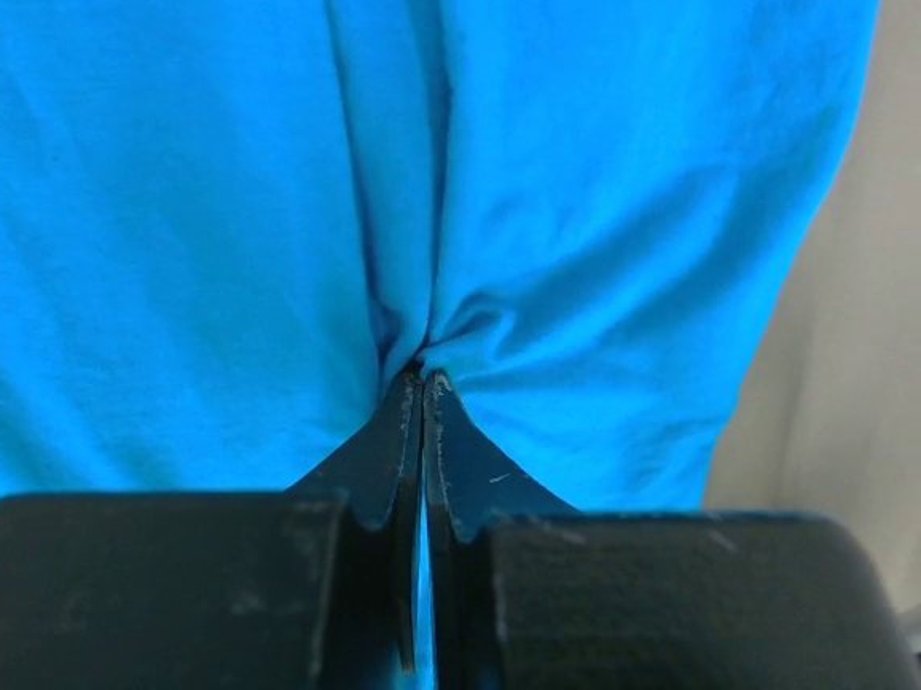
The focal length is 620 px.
| fingertip distance (the blue cloth at (427, 343)) | 1.1 cm |
